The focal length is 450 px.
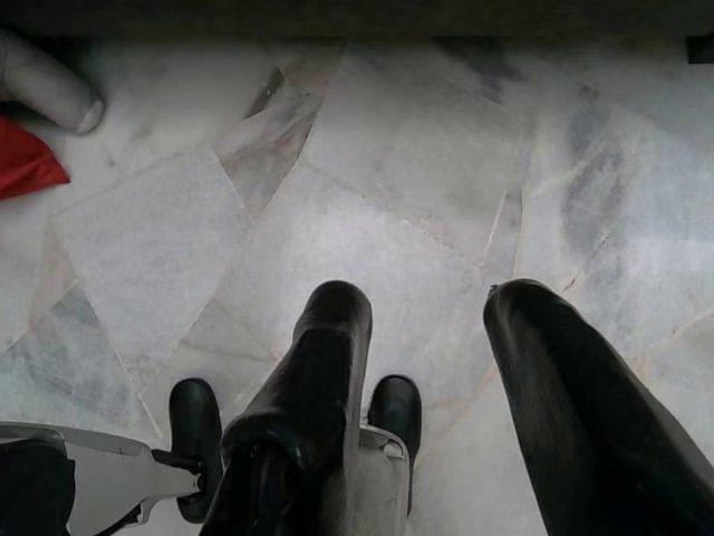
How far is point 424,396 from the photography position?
24.77 inches

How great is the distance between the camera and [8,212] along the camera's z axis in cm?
75.8

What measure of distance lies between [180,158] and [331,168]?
256 mm

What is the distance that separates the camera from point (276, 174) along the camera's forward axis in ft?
2.342

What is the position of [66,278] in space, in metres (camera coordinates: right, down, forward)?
(-0.469, 0.028, 0.724)

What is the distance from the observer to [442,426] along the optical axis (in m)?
0.620

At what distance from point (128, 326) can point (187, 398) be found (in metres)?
0.162

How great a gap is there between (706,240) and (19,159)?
1.039 metres

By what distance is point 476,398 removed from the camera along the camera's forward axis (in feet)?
2.040

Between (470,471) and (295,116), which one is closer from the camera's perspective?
(470,471)

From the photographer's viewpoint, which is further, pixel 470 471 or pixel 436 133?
pixel 436 133

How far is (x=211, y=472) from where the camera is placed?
59.6 centimetres

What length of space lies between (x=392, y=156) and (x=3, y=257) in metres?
0.663

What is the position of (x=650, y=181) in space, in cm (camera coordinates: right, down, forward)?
(43.6, -11.8, 65.7)

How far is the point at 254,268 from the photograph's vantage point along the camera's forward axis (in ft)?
2.263

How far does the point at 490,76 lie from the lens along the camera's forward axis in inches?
27.79

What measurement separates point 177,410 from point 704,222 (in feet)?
2.612

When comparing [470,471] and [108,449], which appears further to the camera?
[470,471]

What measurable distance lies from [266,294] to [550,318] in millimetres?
625

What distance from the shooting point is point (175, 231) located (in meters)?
0.716

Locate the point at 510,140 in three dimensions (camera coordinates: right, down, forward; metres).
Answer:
(0.237, -0.186, 0.685)

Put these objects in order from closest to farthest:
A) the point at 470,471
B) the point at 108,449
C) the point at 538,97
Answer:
the point at 108,449
the point at 470,471
the point at 538,97

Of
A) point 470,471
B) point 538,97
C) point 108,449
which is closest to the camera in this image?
point 108,449
